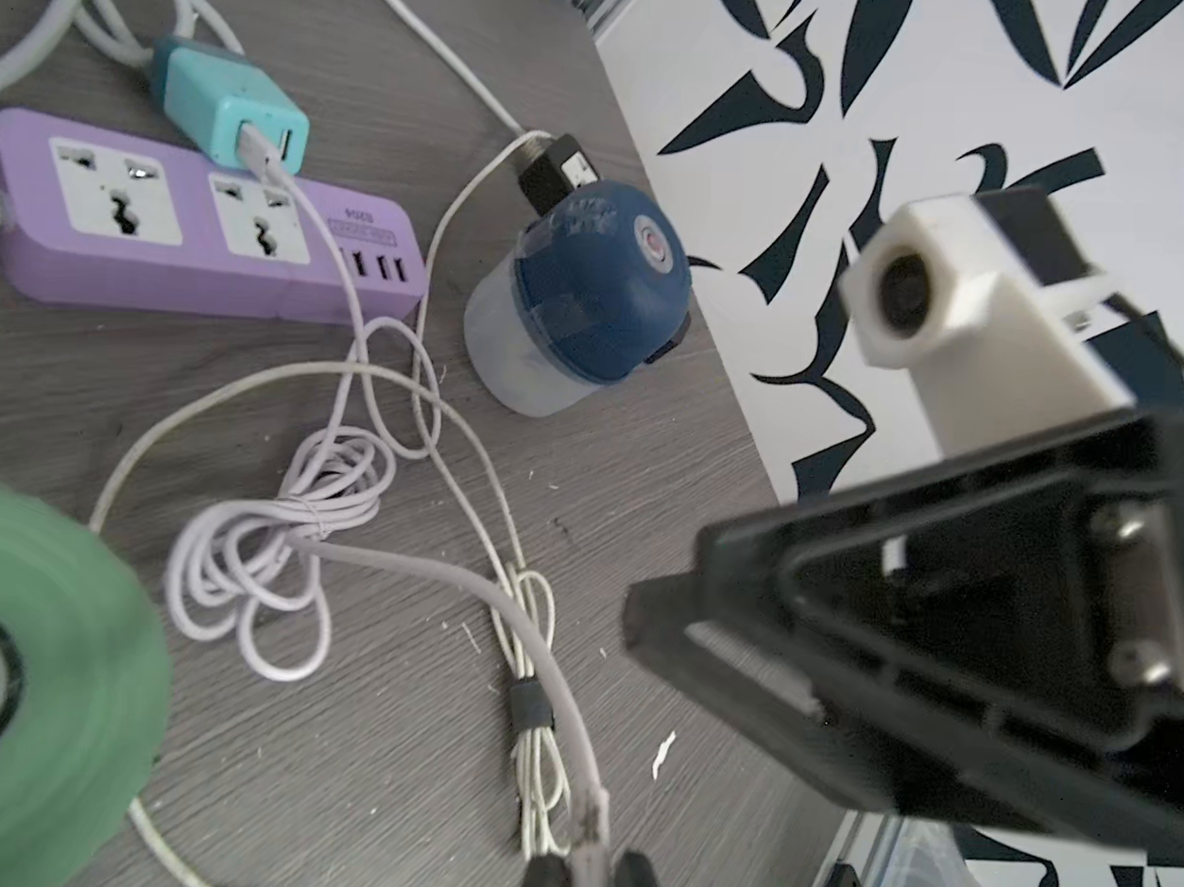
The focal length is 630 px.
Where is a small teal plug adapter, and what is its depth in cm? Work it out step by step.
Location: (211, 91)
Edge pixels: (193, 140), (262, 71)
Size in the image = √((262 − 193)² + (140 − 71)²) = 98 px
Actual size ≈ 3.9 cm
Depth = focal length × actual size / size in the image = 630 × 3.9 / 98 = 25.1 cm
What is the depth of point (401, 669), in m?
0.285
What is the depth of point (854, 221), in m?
0.565
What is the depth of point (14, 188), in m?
0.202
